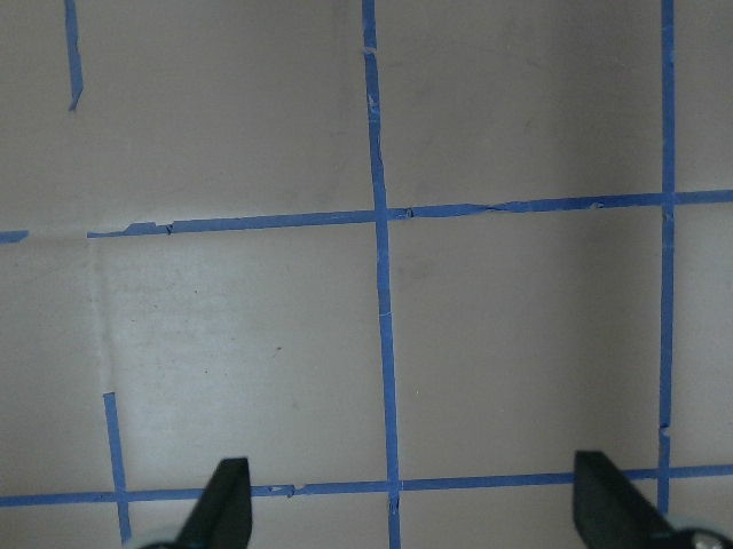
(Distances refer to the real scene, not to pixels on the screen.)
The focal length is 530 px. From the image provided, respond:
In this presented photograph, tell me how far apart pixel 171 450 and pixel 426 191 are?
0.321 metres

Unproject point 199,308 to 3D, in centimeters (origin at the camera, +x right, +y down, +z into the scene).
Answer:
(-14.6, 2.9, 46.0)

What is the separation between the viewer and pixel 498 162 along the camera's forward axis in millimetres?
440

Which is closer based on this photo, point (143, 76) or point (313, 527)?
point (143, 76)

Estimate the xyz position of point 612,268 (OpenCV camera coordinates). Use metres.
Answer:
(0.205, -0.005, 0.449)

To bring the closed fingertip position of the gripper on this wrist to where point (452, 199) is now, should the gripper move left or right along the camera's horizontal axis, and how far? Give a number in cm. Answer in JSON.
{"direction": "right", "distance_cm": 5.8}

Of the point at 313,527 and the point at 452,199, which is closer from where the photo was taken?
the point at 452,199

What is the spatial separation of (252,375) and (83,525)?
21.6 cm

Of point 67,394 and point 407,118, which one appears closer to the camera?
point 407,118

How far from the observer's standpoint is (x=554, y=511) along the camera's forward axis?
1.563 ft

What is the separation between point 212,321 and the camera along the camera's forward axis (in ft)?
1.513

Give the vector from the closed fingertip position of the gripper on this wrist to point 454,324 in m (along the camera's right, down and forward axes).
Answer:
(0.061, -0.015, 0.297)

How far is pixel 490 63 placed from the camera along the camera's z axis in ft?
1.413

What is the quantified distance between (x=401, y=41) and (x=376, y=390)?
29.3 cm

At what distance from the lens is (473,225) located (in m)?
0.447

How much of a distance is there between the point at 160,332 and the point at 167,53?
0.234 metres

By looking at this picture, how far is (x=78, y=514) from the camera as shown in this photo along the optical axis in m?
0.485

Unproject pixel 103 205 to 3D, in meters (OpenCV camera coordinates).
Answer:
(-0.224, -0.059, 0.451)

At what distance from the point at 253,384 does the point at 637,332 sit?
0.334m

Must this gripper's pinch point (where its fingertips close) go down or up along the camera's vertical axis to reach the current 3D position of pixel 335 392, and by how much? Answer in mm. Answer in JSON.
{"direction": "down", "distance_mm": 46}

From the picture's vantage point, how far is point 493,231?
1.467ft

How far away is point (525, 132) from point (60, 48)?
1.273 ft

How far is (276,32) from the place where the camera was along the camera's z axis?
0.431m

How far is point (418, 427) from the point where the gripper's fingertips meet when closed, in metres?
0.320

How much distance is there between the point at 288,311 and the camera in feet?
1.506
